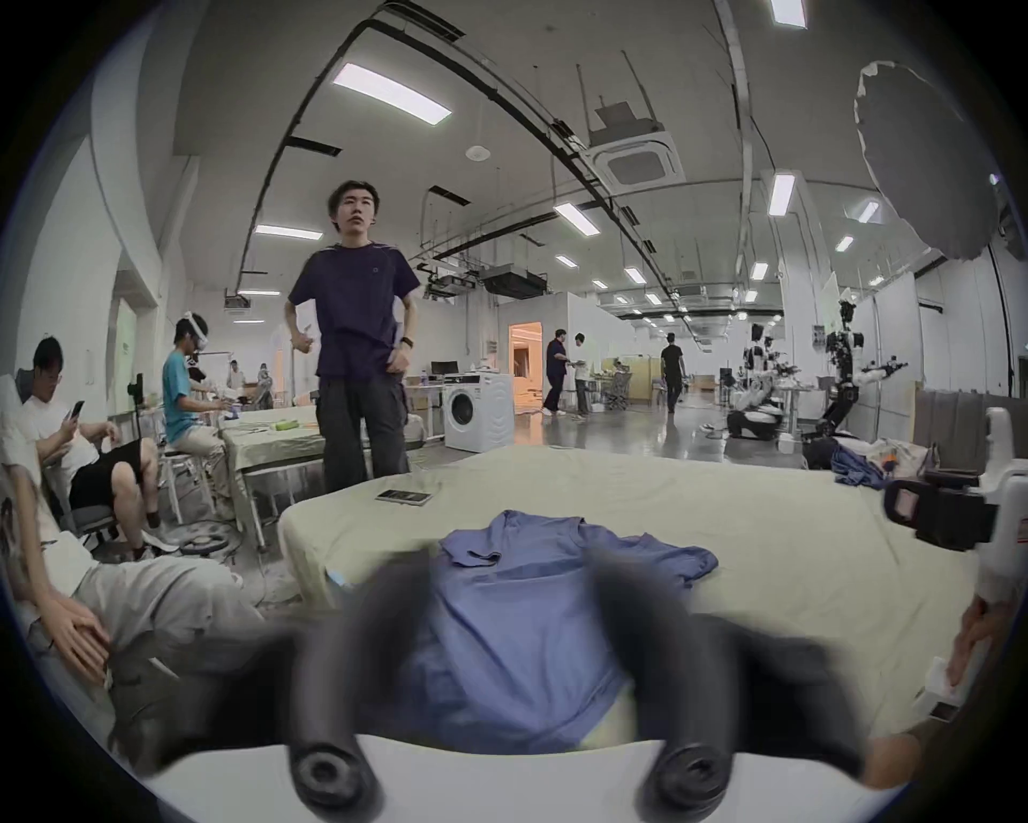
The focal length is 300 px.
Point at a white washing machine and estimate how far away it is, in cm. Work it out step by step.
Pixel: (480, 398)
Edges: (444, 413), (513, 411)
Span in the image = sqrt((513 - 444)**2 + (413 - 411)**2) = 69 px
Actual span ~ 78.1 cm
Distance from the camera = focal length * actual span / span in the image = 300 * 78.1 / 69 = 339.6 cm
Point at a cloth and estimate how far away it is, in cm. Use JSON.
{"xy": [355, 287], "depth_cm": 96.4}
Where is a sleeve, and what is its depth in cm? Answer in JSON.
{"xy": [405, 281], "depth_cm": 112.8}
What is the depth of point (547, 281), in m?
7.82
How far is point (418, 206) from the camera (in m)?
5.67
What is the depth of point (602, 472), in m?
1.02
